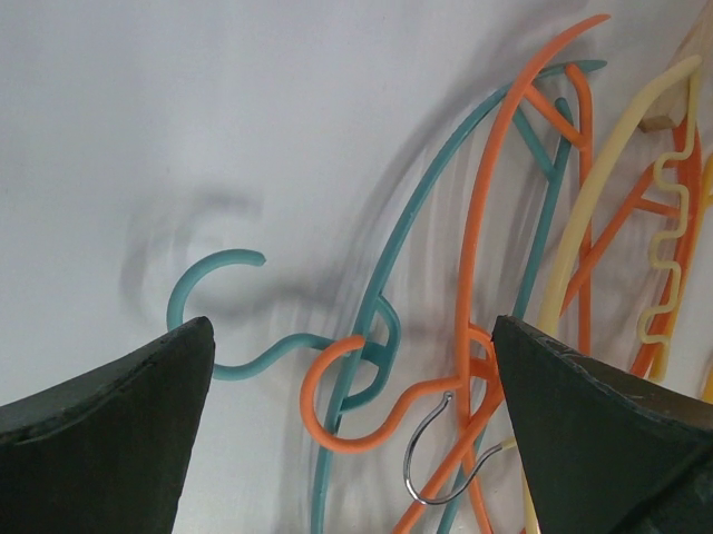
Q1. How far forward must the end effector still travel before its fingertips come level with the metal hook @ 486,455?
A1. Still 0.6 inches.

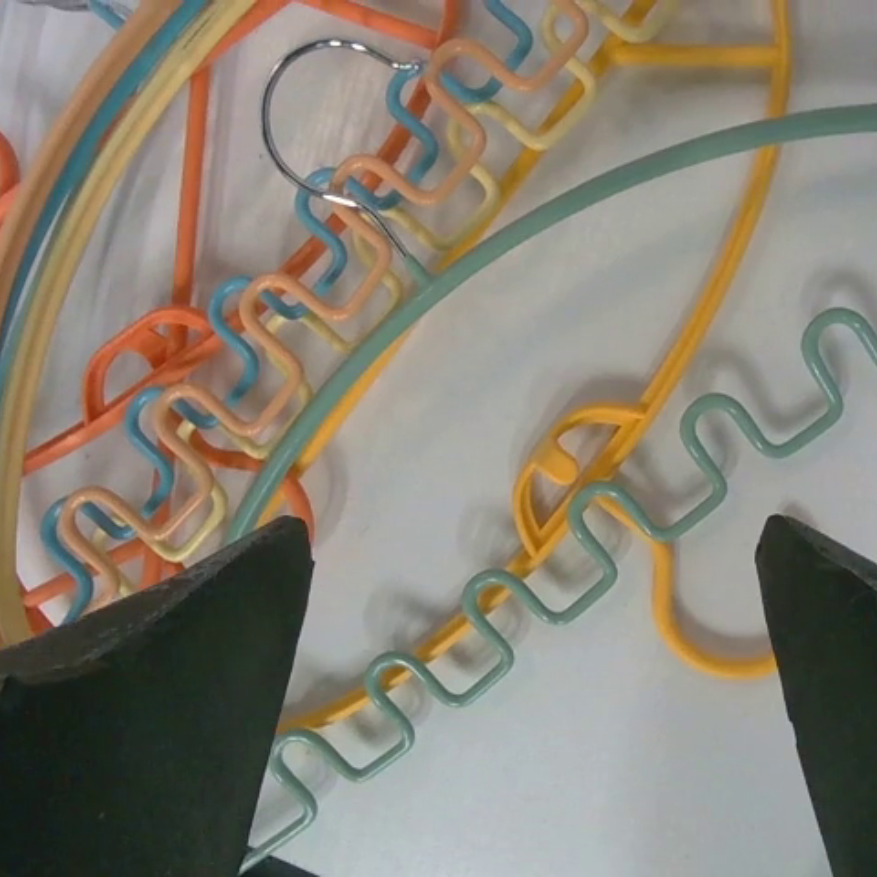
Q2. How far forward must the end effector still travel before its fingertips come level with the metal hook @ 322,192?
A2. Still 5.7 inches.

